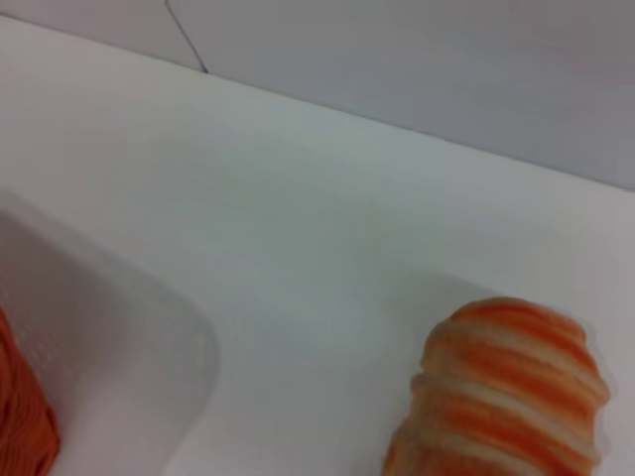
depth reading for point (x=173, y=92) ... 14.1 inches
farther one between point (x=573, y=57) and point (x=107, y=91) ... point (x=107, y=91)
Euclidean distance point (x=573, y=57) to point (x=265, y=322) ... 6.4 inches
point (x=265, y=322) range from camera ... 10.6 inches
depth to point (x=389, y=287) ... 10.4 inches
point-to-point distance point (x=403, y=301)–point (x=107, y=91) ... 9.2 inches
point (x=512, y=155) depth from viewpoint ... 10.9 inches
